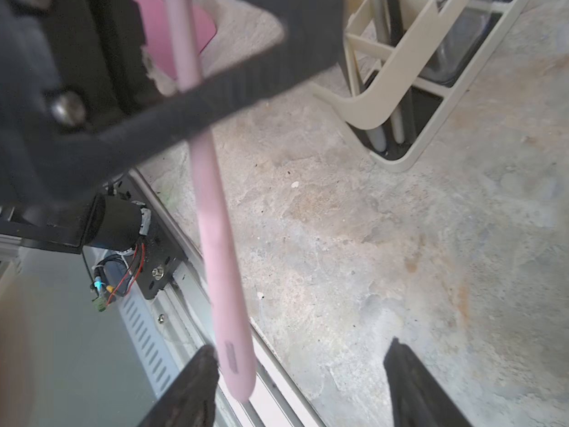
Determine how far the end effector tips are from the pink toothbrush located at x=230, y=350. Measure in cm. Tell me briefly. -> The distance from the fingertips to the pink toothbrush located at x=230, y=350 is 2.3 centimetres.
